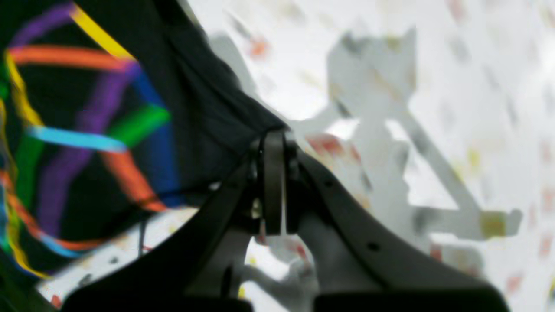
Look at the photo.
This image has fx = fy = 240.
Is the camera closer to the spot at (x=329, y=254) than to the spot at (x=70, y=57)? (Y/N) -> Y
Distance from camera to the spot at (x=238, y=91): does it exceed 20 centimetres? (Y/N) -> N
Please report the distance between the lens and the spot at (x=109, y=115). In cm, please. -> 11.9 centimetres
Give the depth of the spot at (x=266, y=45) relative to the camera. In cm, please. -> 11.8 centimetres
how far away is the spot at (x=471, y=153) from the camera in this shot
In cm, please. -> 10.6 centimetres
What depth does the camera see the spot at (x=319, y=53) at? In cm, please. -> 11.4 centimetres
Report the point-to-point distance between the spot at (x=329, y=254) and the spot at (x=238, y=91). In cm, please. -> 8.3 centimetres
